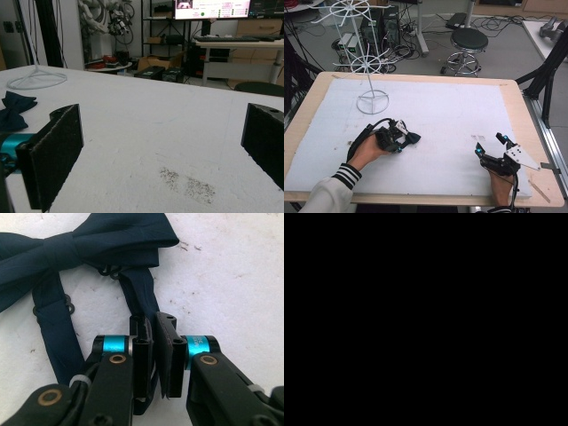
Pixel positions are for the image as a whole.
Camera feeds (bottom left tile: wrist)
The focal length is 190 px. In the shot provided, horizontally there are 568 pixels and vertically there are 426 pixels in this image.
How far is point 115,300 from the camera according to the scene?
0.377ft

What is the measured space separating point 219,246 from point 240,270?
2.0 cm

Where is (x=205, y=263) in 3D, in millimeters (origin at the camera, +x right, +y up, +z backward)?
(38, 34, -118)

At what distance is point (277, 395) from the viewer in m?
0.06

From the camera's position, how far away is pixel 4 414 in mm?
107

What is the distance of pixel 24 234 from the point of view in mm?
117

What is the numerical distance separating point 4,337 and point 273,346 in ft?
0.52

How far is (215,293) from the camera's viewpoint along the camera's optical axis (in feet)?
0.38

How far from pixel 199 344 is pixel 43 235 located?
4.41 inches

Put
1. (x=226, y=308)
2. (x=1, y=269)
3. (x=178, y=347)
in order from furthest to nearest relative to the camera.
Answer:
(x=226, y=308)
(x=1, y=269)
(x=178, y=347)

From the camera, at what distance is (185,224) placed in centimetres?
12.0

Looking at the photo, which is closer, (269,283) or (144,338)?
(144,338)

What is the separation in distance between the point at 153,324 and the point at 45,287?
2.61 inches

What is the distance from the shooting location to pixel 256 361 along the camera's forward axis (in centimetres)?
11.4

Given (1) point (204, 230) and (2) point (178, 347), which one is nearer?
(2) point (178, 347)

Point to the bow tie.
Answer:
(55, 253)

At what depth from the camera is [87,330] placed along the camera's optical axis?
4.44 inches

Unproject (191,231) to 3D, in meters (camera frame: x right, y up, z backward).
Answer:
(0.030, 0.054, -0.120)
